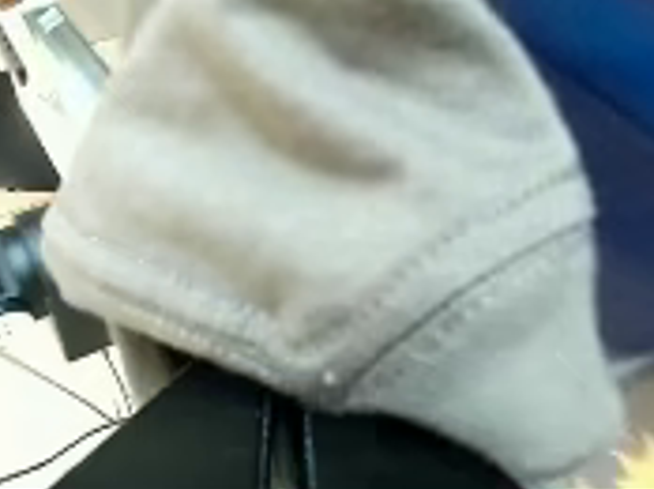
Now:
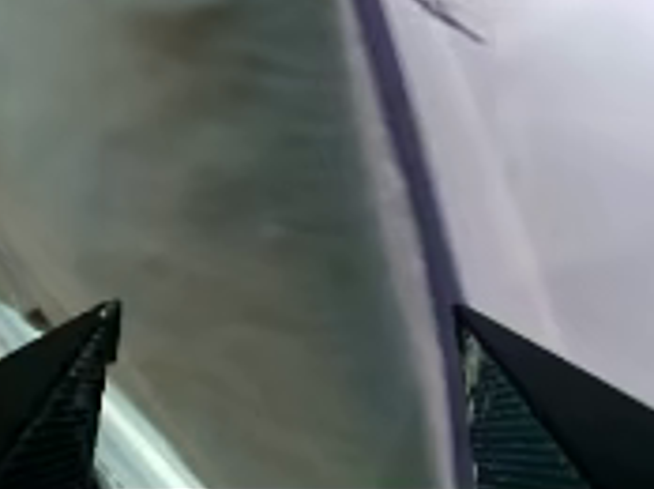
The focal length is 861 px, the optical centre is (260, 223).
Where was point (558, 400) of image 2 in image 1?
on the gripper
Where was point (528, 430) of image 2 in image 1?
on the gripper
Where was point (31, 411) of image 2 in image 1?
on the gripper
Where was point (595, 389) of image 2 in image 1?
on the gripper
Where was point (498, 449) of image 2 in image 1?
on the gripper
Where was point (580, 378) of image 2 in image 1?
on the gripper
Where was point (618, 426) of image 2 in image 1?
on the gripper
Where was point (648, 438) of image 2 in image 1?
on the gripper
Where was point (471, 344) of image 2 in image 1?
on the gripper
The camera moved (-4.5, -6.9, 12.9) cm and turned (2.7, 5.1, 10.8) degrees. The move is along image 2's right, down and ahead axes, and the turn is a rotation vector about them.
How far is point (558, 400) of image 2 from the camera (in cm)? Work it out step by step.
Same point in image 1: it moves with the camera, so can't triangulate
Depth by eye ≈ 12.6 cm
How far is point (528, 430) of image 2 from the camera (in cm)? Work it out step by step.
Same point in image 1: it moves with the camera, so can't triangulate
Depth by eye ≈ 13.2 cm
